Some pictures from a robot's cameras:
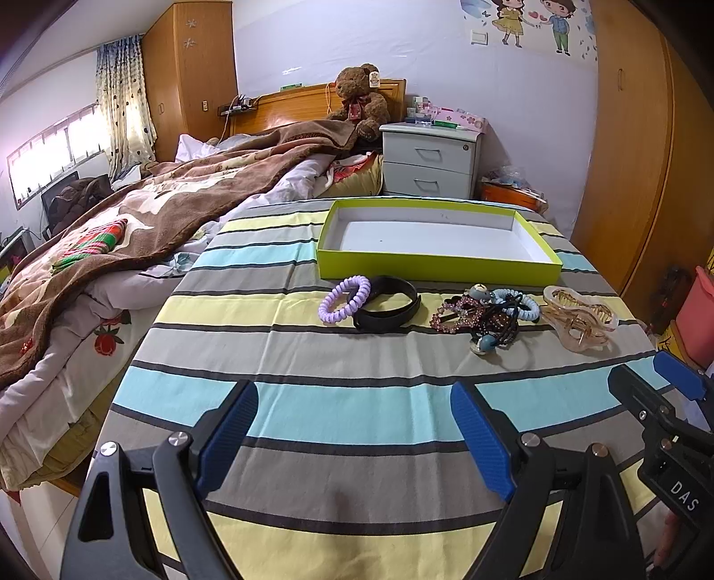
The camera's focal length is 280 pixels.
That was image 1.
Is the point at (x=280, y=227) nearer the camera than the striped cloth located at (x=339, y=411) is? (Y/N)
N
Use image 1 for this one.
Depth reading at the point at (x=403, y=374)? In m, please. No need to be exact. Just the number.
0.20
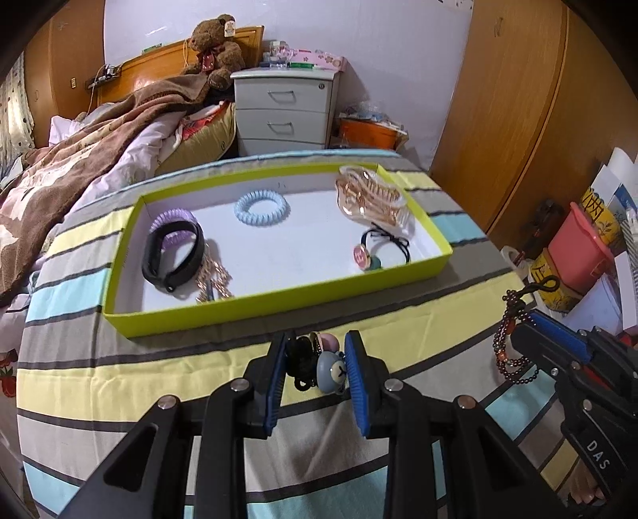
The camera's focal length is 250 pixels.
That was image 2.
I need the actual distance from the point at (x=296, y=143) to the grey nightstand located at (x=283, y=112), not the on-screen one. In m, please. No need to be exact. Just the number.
0.15
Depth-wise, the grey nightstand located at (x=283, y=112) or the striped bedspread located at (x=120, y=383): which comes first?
striped bedspread
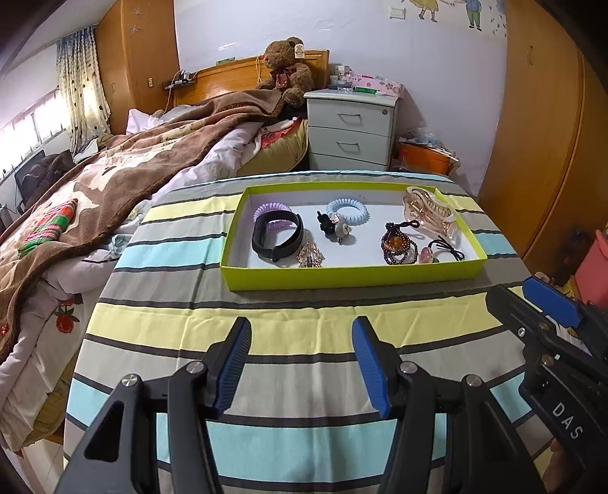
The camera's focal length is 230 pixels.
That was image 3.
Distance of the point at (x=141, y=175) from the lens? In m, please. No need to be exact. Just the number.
0.56
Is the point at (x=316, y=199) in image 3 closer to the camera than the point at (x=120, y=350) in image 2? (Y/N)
N
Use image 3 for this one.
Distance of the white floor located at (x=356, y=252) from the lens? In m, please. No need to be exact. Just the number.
0.25
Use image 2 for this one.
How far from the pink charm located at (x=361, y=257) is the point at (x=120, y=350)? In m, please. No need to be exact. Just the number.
0.21
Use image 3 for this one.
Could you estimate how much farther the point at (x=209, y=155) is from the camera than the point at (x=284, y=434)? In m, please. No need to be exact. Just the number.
0.50
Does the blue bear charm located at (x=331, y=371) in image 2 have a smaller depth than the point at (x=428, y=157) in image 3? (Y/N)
Y
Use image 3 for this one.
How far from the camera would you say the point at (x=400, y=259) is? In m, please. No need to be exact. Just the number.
0.24
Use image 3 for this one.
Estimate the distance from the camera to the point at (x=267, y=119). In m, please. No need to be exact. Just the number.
0.92
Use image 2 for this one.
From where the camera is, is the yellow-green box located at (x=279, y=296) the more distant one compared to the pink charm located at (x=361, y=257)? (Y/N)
N
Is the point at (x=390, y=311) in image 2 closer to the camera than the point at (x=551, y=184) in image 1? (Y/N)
Y
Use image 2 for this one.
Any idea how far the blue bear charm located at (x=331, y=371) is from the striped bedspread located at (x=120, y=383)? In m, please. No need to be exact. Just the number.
0.15
